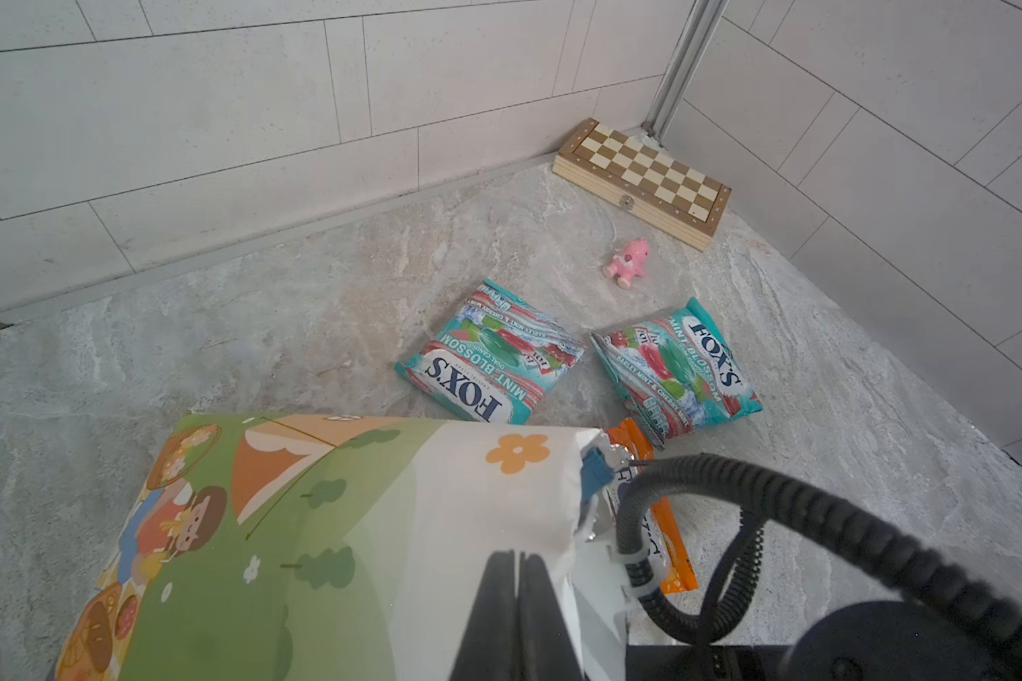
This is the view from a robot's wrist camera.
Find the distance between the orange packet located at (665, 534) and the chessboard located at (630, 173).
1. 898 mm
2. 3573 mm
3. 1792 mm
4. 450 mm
4
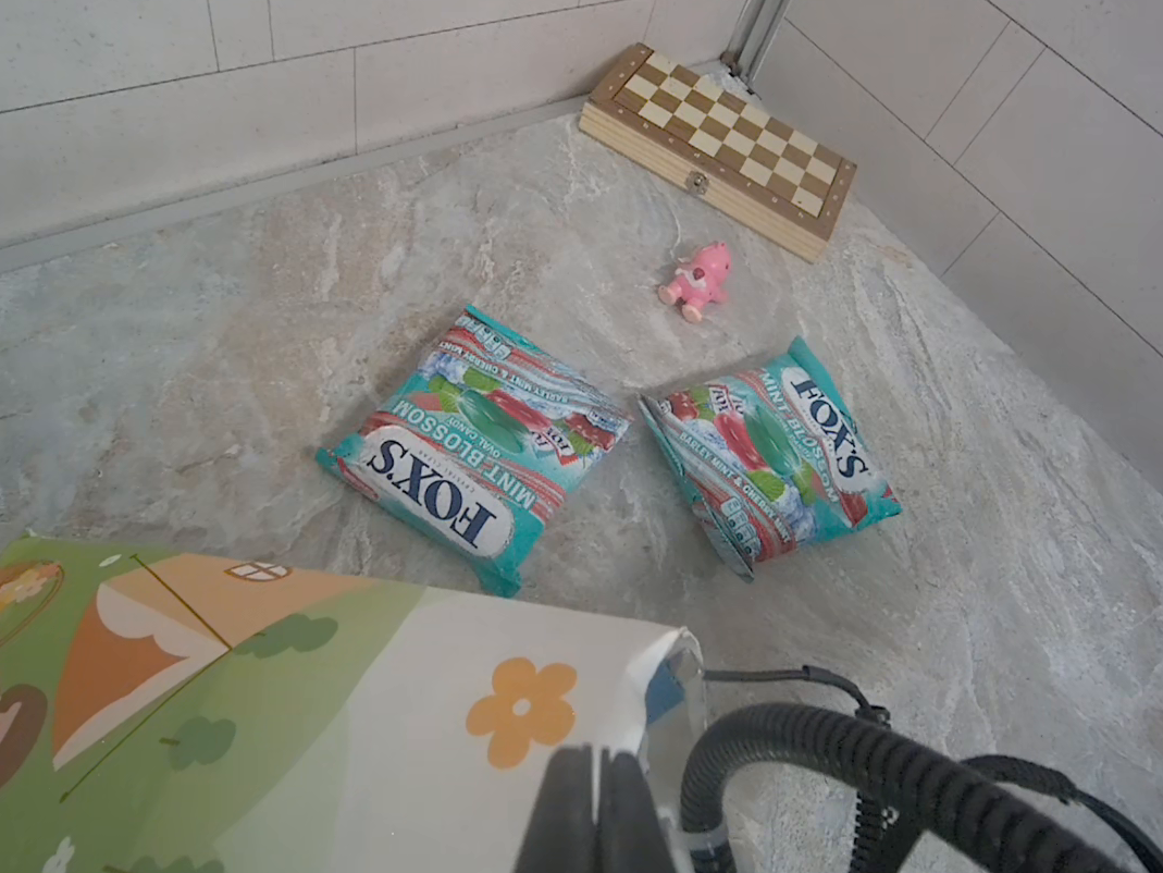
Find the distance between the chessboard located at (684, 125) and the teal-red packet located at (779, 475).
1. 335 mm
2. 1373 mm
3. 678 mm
1
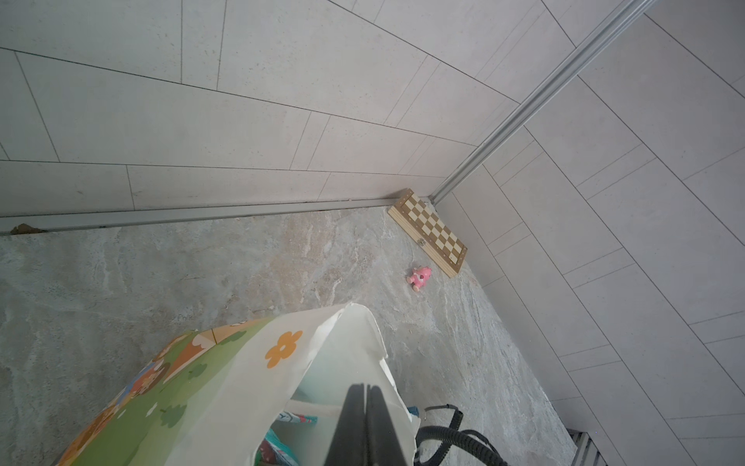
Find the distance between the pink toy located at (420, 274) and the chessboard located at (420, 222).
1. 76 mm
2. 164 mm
2
